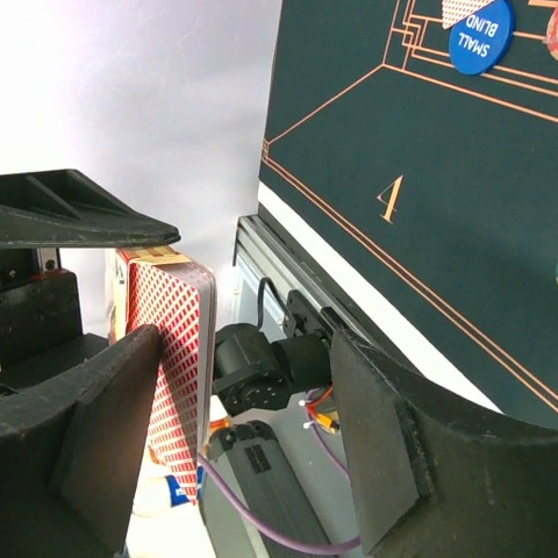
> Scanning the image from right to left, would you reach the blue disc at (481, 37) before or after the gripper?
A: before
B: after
A
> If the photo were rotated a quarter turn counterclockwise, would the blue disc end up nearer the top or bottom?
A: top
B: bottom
A
